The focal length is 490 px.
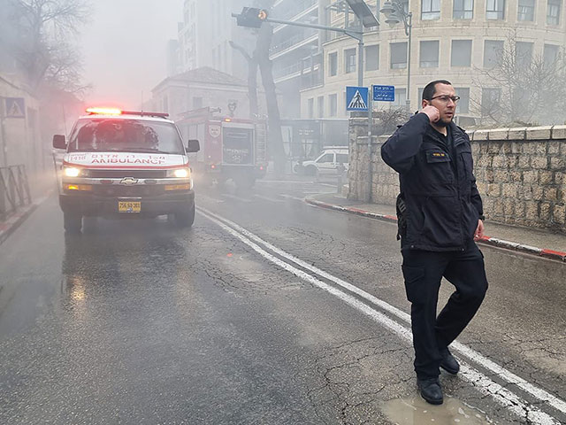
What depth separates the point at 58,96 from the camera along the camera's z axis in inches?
1553

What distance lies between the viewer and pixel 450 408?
281 centimetres

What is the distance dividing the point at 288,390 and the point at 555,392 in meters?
1.62

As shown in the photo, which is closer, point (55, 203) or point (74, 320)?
point (74, 320)

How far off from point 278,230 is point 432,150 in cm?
647

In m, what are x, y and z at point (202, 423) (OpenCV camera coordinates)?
(-0.43, 1.14, 2.66)

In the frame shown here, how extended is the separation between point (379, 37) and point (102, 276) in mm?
38597

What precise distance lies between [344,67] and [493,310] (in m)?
41.5

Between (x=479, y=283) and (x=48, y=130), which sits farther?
(x=48, y=130)

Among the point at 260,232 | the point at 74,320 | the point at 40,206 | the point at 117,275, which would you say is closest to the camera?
the point at 74,320

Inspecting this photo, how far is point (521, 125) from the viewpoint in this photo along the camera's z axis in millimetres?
10180

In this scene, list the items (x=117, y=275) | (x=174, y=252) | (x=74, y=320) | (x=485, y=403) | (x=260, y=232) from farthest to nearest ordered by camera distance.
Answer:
1. (x=260, y=232)
2. (x=174, y=252)
3. (x=117, y=275)
4. (x=74, y=320)
5. (x=485, y=403)

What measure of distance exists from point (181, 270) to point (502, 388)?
4016mm

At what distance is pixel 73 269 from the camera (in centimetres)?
604

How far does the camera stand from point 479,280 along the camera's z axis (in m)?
2.98

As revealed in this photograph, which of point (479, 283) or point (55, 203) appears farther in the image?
point (55, 203)

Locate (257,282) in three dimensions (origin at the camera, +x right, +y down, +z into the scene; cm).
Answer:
(-28, 78, 556)

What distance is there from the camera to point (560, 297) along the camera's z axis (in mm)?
5043

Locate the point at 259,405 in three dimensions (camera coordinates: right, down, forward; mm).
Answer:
(-136, 1117, 2859)

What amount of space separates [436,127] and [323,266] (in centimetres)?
365

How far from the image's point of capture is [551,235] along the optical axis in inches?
323

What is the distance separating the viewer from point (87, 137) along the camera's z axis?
8.44m

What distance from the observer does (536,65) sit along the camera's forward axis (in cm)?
1927
